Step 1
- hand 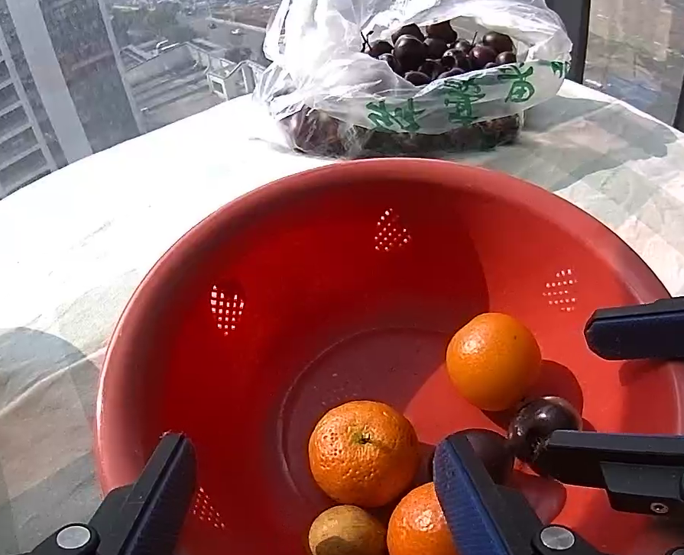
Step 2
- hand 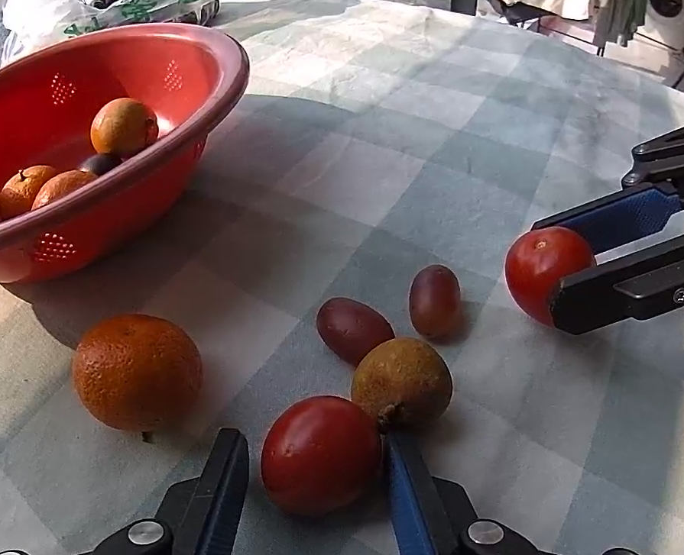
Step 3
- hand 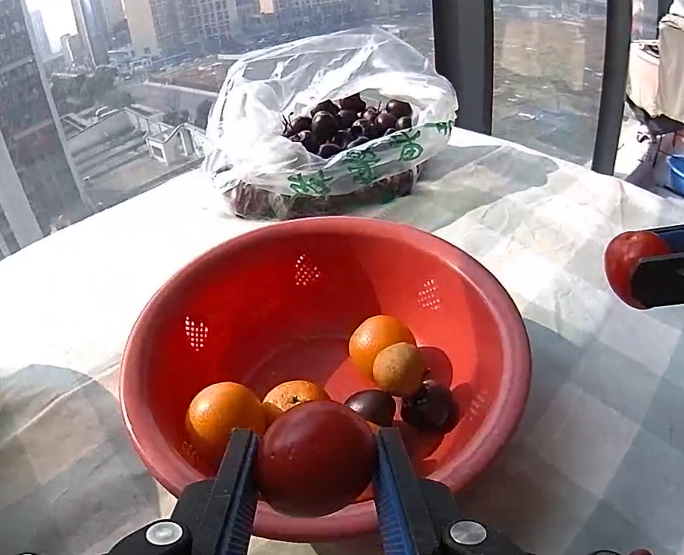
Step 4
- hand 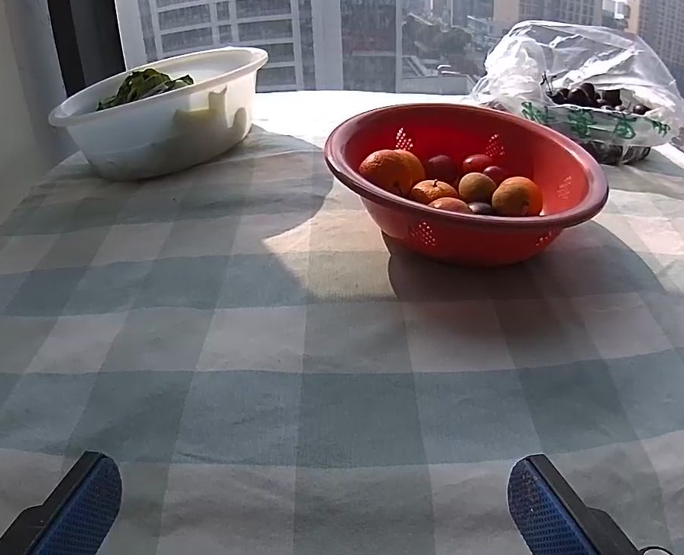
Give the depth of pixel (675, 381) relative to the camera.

around 20.8 cm

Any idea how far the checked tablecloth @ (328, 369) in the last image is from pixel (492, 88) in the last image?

around 38.4 cm

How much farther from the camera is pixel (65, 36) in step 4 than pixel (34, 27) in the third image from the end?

21.1 cm

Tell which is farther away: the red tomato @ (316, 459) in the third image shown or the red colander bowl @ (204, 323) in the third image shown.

the red colander bowl

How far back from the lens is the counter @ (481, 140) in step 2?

around 24.2 cm

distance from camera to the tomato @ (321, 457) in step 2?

around 10.1 cm

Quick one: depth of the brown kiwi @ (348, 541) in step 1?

around 12.2 cm

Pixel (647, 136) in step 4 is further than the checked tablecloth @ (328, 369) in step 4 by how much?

around 18.9 cm

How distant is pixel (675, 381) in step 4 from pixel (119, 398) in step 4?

around 29.4 cm

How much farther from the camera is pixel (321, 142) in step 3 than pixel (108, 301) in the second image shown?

31.1 cm

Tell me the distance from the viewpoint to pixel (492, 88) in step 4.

around 46.3 cm

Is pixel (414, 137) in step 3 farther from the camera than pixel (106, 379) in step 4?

yep

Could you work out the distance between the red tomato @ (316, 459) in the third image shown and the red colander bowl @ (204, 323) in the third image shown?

around 17.6 cm

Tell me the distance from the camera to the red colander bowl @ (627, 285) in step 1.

around 15.0 cm

